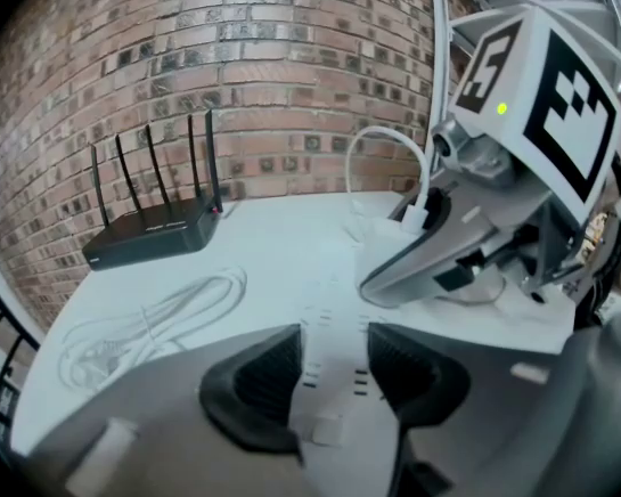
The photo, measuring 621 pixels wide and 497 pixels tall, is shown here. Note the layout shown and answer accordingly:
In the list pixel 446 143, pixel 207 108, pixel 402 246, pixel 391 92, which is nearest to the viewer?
pixel 446 143

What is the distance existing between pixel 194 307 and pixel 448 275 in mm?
211

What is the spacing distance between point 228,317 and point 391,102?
653 mm

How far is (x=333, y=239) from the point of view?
27.7cm

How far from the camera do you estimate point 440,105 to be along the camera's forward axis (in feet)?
1.174

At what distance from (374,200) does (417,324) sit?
0.395 m

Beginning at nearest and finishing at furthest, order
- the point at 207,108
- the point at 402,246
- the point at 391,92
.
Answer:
the point at 402,246 → the point at 207,108 → the point at 391,92

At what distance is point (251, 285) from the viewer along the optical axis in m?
0.191

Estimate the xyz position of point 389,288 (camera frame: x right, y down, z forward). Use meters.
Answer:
(0.050, 0.026, 0.102)

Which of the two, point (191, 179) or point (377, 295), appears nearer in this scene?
point (377, 295)

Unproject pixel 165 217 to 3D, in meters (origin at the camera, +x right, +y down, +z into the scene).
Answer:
(-0.256, -0.052, 0.254)

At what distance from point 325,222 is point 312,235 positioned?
0.182ft

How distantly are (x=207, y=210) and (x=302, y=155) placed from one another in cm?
28.6

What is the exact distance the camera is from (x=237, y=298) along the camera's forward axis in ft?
0.560

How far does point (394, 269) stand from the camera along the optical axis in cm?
9.6

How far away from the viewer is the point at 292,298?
17.6 cm

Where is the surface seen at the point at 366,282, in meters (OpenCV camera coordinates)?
(0.040, 0.025, 0.118)

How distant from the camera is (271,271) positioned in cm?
21.2

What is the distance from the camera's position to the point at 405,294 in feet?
0.325

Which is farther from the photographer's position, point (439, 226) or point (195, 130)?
point (195, 130)

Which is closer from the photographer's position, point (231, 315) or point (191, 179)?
point (231, 315)

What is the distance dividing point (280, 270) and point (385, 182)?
508mm

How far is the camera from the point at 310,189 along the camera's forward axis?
19.29 inches
